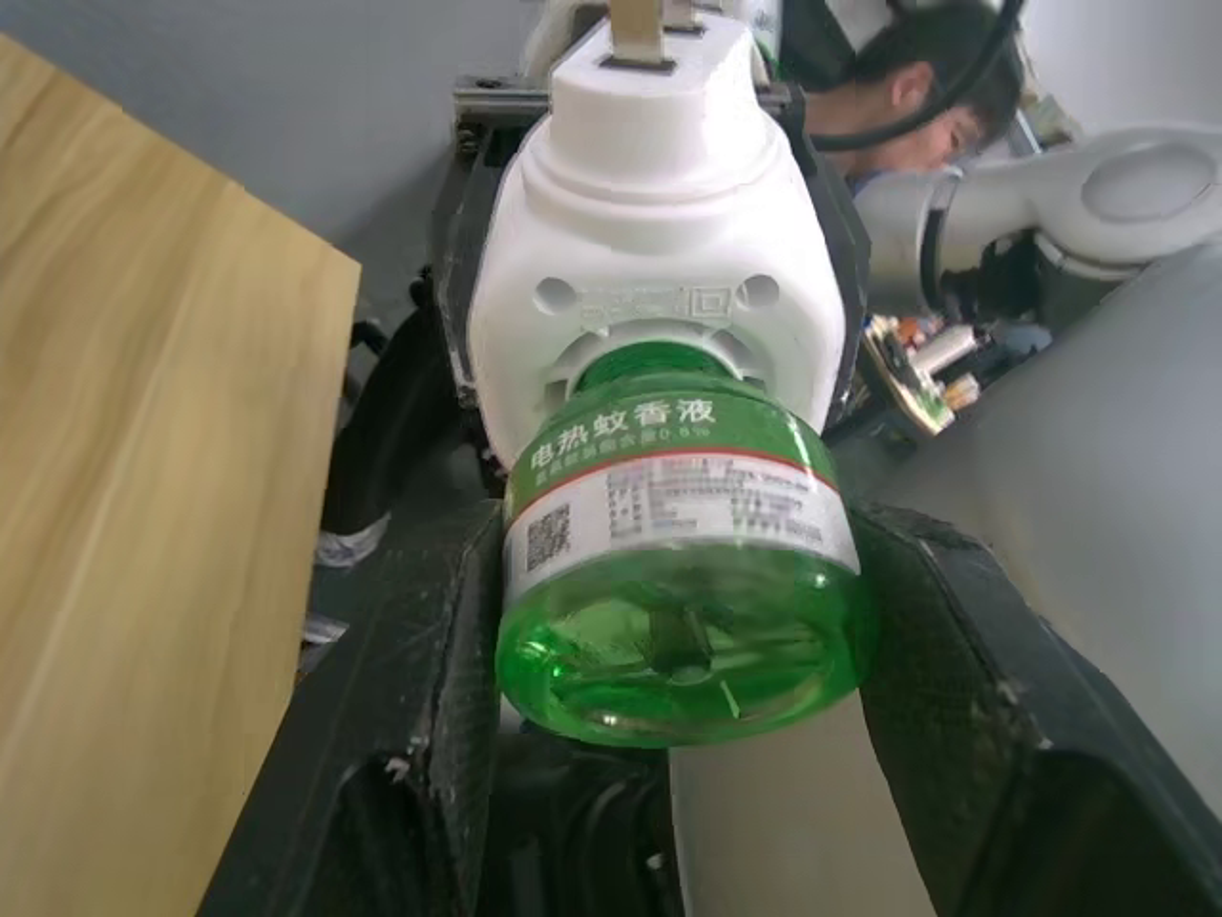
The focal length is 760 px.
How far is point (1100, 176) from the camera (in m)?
0.274
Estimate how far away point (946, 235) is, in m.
0.306
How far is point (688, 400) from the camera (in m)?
0.082
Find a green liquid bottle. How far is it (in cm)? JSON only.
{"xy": [690, 600], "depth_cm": 7.4}
